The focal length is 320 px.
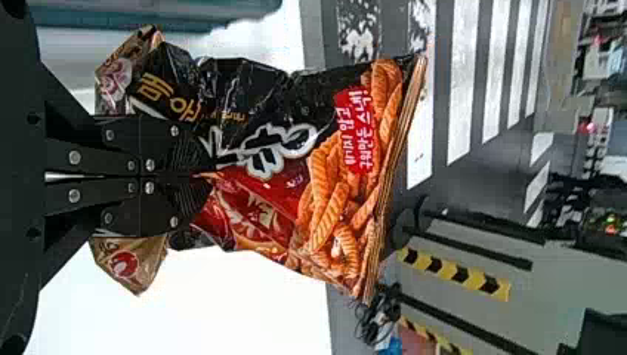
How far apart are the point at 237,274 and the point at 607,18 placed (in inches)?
373.41

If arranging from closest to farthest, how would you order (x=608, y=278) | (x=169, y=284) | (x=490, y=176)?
(x=169, y=284), (x=608, y=278), (x=490, y=176)

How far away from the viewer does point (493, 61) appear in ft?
11.229

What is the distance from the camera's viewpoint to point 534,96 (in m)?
5.016

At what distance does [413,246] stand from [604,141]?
10.890 metres

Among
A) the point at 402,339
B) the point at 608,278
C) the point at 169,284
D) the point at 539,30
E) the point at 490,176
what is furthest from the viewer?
the point at 539,30

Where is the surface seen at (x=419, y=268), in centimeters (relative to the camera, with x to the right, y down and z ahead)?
(79.0, 69.3, 239.5)

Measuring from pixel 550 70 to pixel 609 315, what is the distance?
18.135ft

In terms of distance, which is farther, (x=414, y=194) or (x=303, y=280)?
(x=414, y=194)

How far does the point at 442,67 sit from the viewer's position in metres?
2.609

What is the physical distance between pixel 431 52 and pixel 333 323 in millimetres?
2081

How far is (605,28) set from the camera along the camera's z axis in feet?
22.278

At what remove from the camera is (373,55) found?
1925 millimetres

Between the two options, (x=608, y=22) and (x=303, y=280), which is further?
(x=608, y=22)

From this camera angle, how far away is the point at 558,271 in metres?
2.176

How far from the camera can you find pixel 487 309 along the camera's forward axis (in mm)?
2188

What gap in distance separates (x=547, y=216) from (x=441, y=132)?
21.868 ft

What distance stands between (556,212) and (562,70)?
12.074ft

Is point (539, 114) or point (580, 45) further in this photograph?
point (580, 45)

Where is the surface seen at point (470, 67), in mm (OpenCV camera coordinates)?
(1490, -1032, 3019)

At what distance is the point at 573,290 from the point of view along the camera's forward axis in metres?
2.007

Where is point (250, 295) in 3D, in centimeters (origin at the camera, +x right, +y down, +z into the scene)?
(-11.1, 21.0, 56.4)

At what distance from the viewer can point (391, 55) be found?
6.761ft
